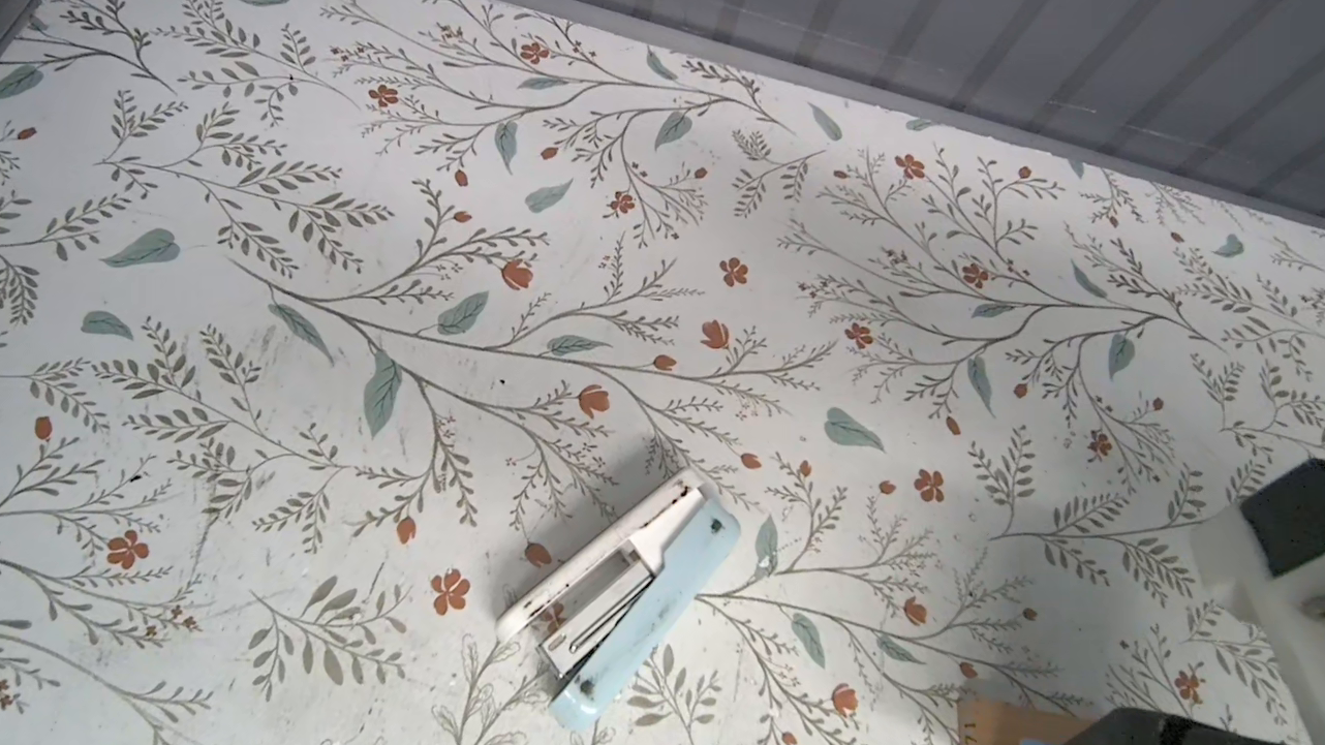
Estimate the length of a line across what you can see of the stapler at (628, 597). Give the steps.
Actual size ≈ 9.1 cm
Edges: (553, 665), (725, 512)
Apparent size = sqrt((725 - 553)^2 + (665 - 512)^2) = 230 px
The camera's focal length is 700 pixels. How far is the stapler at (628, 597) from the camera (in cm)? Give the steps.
Depth = focal length * actual size / apparent size = 700 * 9.1 / 230 = 27.7 cm
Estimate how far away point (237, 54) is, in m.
0.381
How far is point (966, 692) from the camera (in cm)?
31.0
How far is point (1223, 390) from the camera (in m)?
0.400
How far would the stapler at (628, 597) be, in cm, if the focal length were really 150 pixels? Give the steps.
Depth = focal length * actual size / apparent size = 150 * 9.1 / 230 = 5.9 cm
